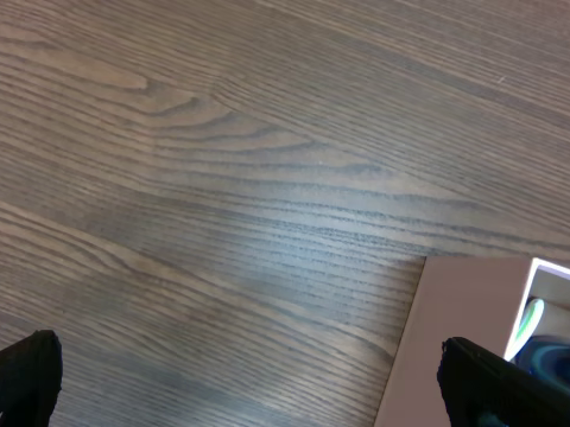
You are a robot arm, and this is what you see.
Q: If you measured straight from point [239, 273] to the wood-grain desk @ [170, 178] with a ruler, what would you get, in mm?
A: ~84 millimeters
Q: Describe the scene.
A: A dark brown surface with a wavy wood grain fills most of the view. At the lower right is part of a brownish box with a pale rim, holding something dark blue and something pale green. Black gripper tips show at the bottom left and bottom right.
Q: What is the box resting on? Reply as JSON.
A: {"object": "box", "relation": "on", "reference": "wooden surface"}
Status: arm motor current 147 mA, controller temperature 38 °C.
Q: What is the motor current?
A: 147 mA
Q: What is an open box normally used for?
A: It is used for holding and storing things.
